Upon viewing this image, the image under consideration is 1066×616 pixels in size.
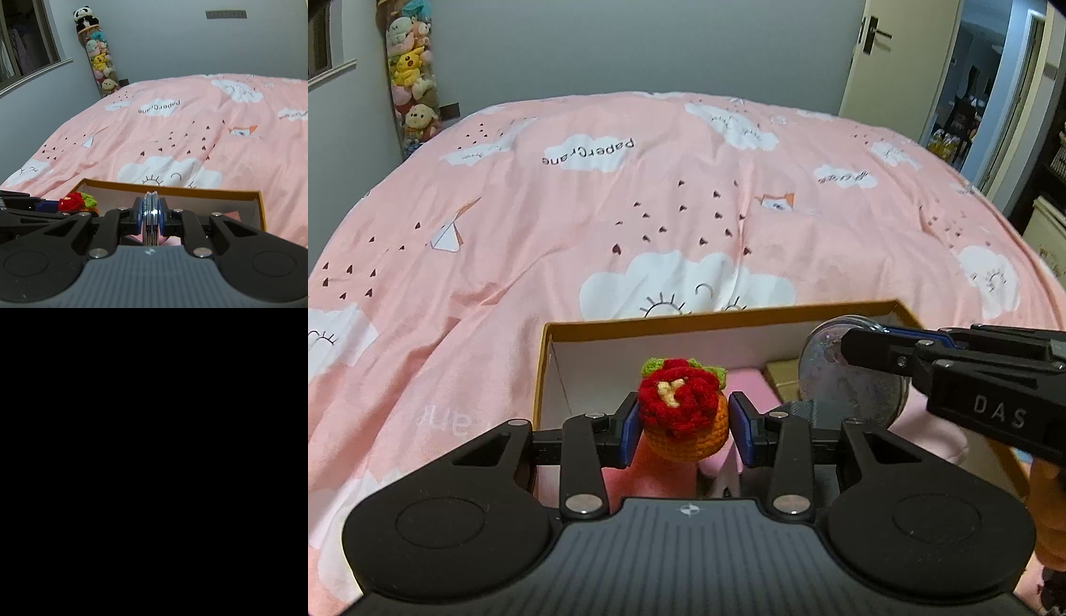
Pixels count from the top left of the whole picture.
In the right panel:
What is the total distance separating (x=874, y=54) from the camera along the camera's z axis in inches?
56.28

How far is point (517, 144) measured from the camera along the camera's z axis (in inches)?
21.81

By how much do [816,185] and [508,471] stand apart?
0.707 meters

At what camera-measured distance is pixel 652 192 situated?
0.501 meters

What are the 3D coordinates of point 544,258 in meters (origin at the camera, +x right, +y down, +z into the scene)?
(-0.155, -0.063, 0.357)

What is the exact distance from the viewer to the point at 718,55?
151.0 cm

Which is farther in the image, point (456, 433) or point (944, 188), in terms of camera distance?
point (944, 188)

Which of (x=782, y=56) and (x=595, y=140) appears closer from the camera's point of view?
(x=595, y=140)

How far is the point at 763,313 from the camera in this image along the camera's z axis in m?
0.254

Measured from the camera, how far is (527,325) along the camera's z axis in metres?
0.280

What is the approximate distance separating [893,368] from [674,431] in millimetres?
94

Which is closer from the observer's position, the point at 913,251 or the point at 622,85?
the point at 913,251

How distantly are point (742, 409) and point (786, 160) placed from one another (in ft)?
2.335

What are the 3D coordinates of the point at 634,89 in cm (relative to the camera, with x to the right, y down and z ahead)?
(-28.6, -120.7, 159.1)

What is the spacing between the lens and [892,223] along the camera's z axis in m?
0.536

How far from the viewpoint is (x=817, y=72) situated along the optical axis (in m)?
1.603

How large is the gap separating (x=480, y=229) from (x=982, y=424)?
1.661 ft
